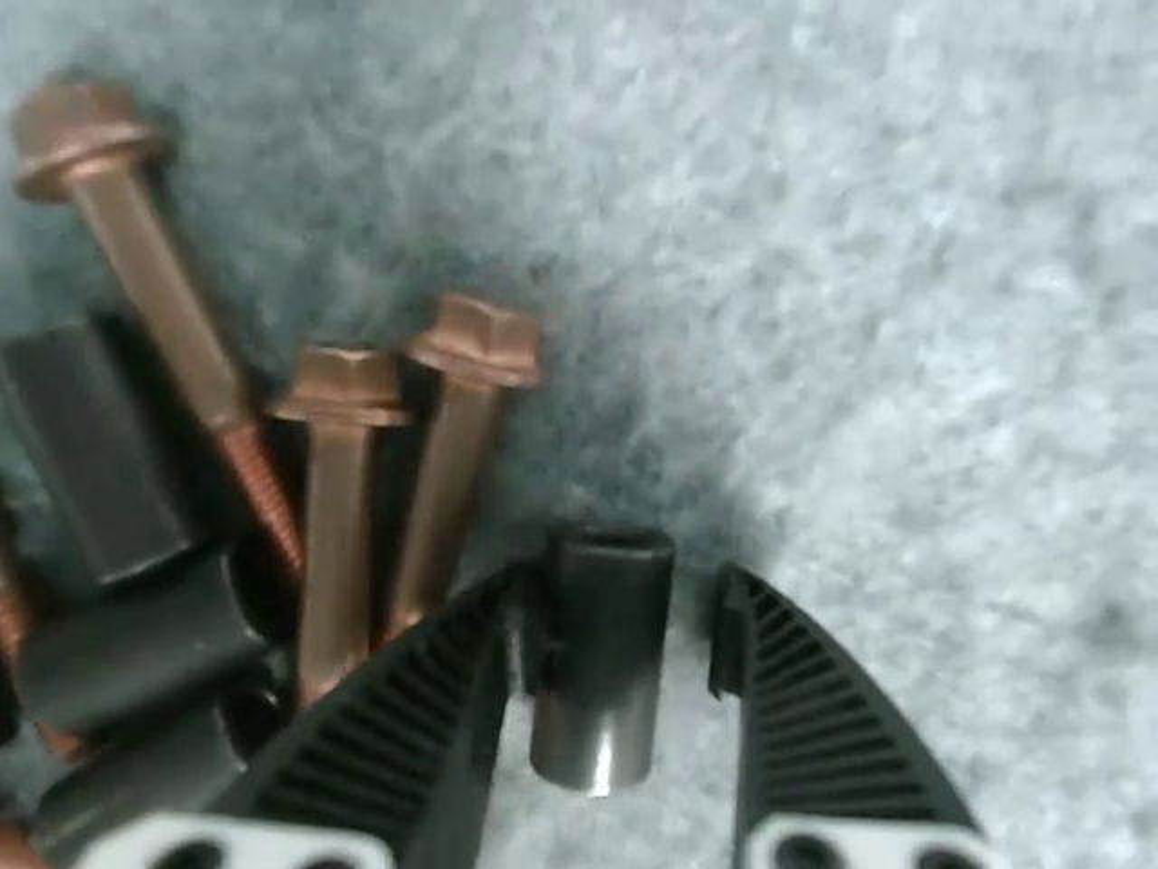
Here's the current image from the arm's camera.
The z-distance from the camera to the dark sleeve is 10.8 centimetres.
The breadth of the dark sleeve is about 1.5 centimetres.
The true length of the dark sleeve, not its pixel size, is 3.5 centimetres.
